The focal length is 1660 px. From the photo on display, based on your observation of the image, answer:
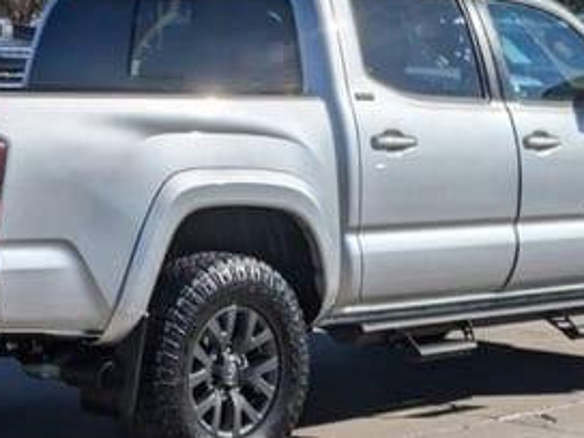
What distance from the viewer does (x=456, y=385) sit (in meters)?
8.49

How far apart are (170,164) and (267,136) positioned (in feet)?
1.65

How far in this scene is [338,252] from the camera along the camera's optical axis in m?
6.54

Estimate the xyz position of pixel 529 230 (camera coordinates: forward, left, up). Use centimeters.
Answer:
(734, -104, -5)

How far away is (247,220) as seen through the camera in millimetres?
6444

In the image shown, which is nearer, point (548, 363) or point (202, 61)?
point (202, 61)

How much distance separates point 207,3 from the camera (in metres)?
7.08

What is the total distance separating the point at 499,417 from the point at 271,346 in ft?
5.64

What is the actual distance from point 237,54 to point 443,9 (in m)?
0.98

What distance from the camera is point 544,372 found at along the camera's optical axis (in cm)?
888

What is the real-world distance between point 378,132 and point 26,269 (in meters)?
1.77

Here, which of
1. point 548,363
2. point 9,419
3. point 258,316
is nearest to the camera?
point 258,316

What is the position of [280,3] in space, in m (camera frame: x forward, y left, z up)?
(6.82, 0.05, 0.89)

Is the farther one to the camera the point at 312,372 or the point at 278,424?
the point at 312,372

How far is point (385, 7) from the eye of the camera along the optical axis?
7.02 metres

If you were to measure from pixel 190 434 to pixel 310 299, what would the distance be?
921 mm

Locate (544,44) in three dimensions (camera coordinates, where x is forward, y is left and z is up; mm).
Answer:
(7781, -1172, 814)

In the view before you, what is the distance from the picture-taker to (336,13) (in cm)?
676

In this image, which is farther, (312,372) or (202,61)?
(312,372)

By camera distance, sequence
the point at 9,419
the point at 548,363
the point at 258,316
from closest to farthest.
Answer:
the point at 258,316 → the point at 9,419 → the point at 548,363

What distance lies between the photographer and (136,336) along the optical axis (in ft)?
19.4

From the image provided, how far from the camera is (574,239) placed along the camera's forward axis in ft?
24.8

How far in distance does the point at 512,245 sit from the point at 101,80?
1.96 metres
